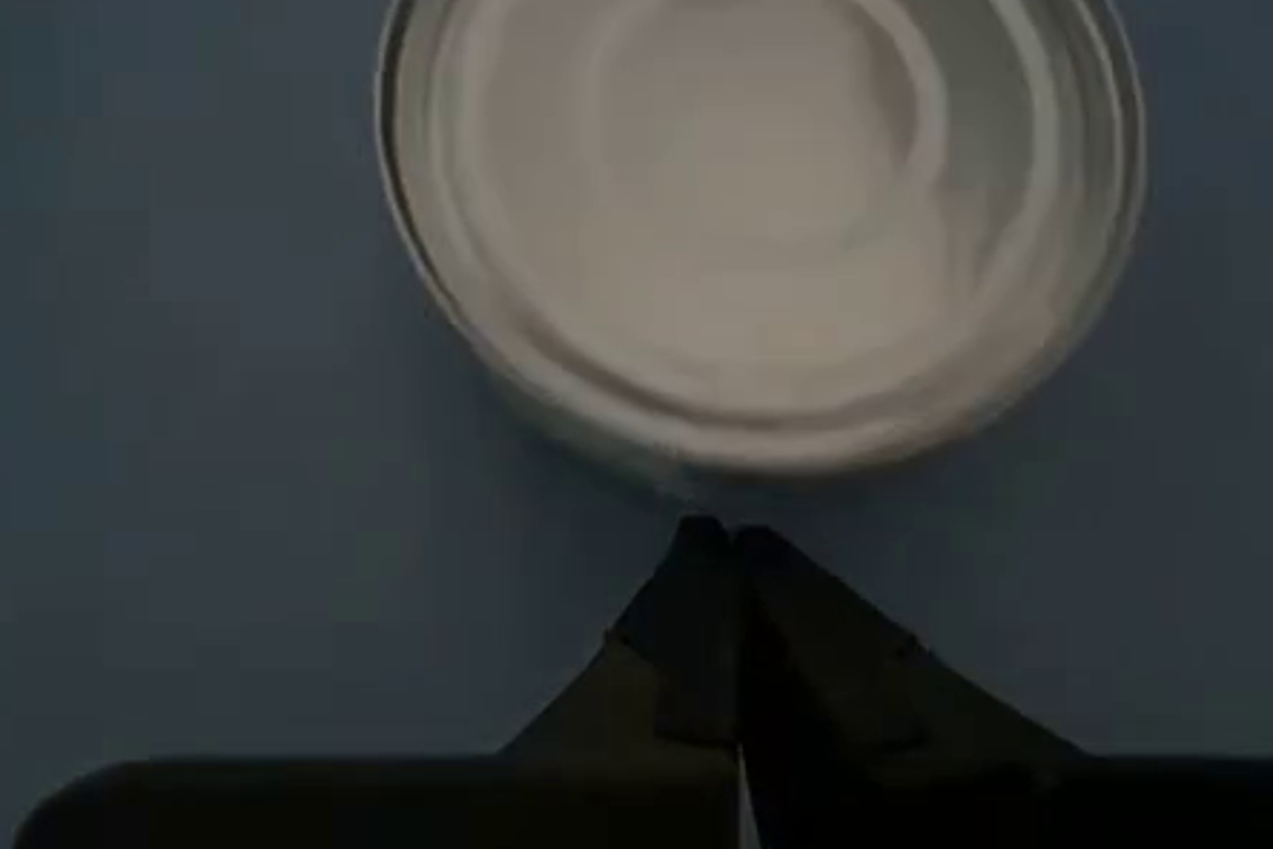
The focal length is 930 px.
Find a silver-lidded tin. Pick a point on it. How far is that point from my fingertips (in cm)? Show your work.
Where the fingertips would meet: at (746, 575), depth ≈ 11.0 cm
Silver-lidded tin: at (758, 113), depth ≈ 10.2 cm
Ahead = object depth − fingertip depth = 10.2 − 11.0 = -0.8 cm
Right of the fingertips ≈ 0.1 cm
Down from the fingertips ≈ -5.2 cm
Total distance = √(ahead² + right² + down²) = √((-0.8)² + 0.1² + (-5.2)²) = 5.3 cm
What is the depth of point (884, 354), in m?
0.096
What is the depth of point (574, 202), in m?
0.099
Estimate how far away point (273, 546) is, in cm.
12.3
